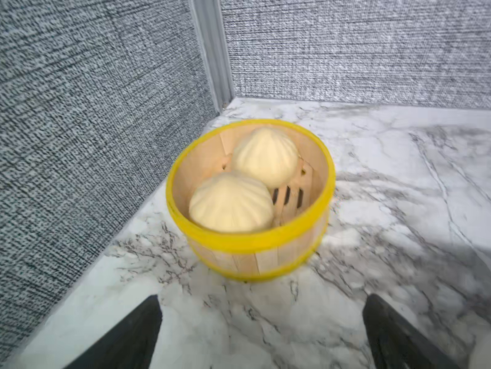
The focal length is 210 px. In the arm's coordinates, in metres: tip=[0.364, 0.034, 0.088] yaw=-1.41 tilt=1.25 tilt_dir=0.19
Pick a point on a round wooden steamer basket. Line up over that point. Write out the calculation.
Round wooden steamer basket: at (253, 252)
Spot straight below the gripper: (266, 342)
Gap right in the image ≈ -0.004 m
Gap up in the image ≈ 0.041 m
Image right, in the arm's axes = (cos(yaw), sin(yaw)) = (cos(-1.41), sin(-1.41)) = (0.160, -0.987)
Image up, in the arm's axes = (-sin(yaw), cos(yaw)) = (0.987, 0.160)
Move = gap right × image right + gap up × image up = -0.004 × (0.160, -0.987) + 0.041 × (0.987, 0.160) = (0.040, 0.011) m
New position = tip + move = (0.364, 0.034) + (0.040, 0.011) = (0.404, 0.045) m
Distance to move = √(0.040² + 0.011²) = 0.041 m
Lined up before the move (within 0.02 m)? 0.041 ≥ 0.02, so no
